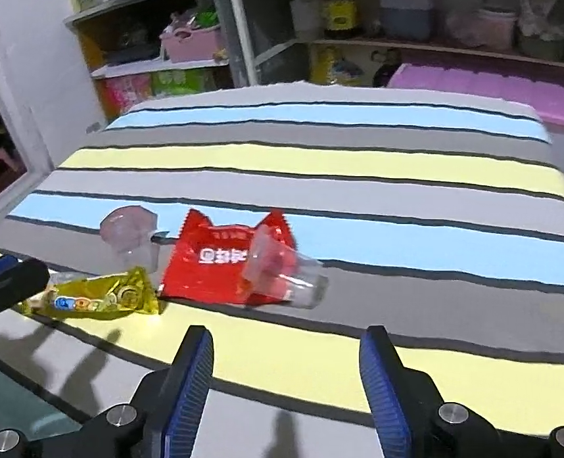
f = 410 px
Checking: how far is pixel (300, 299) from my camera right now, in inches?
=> 9.9 in.
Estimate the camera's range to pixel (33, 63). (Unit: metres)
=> 1.189 m.
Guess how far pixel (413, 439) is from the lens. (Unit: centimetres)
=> 6.9 cm.
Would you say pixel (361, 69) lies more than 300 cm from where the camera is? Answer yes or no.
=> No.
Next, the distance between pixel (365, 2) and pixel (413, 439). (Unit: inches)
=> 52.0 in.
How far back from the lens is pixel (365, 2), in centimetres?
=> 112.2 cm.
